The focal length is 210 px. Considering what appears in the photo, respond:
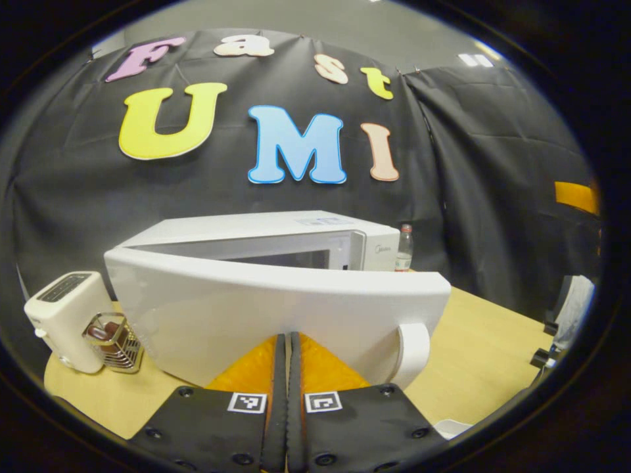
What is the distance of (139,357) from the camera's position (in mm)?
239

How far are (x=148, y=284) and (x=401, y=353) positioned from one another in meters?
0.224

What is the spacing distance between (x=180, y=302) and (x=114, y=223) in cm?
52.4

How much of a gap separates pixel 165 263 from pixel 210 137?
1.786 feet

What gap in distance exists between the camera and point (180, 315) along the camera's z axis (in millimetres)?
151

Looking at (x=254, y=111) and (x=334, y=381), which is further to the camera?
(x=254, y=111)

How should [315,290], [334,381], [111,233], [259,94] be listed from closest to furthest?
[334,381], [315,290], [111,233], [259,94]

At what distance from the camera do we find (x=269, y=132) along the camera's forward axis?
1.954 ft

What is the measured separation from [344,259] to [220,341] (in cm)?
22.1

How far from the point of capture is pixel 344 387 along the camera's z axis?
0.251ft

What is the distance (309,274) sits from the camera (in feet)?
0.503

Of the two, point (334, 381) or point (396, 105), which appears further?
point (396, 105)

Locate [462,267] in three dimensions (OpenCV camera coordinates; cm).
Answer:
(74.7, 16.4, 86.0)

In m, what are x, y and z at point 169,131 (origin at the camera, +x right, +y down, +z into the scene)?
(-0.416, -0.364, 0.439)

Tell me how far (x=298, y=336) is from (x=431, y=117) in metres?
1.399

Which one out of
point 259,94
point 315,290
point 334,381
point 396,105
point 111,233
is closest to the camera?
point 334,381

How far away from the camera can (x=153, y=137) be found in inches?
16.17

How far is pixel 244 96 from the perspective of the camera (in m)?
0.527

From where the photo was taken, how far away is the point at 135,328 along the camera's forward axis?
166 millimetres

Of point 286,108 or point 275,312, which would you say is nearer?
point 275,312

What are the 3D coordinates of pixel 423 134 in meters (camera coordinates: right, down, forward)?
(0.641, -0.657, 0.958)

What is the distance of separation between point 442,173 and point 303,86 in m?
0.851

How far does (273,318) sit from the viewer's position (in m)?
0.146
